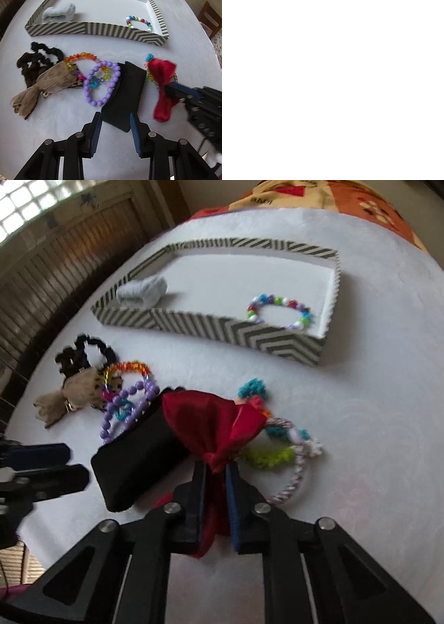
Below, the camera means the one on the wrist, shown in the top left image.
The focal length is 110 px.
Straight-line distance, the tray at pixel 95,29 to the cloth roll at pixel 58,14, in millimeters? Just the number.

96

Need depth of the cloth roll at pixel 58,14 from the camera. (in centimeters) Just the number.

16.3

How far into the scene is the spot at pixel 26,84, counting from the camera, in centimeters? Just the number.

14.4

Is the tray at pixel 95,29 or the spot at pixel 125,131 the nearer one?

spot at pixel 125,131

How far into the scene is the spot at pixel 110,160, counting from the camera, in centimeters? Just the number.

15.1

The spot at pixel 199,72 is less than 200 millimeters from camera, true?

no

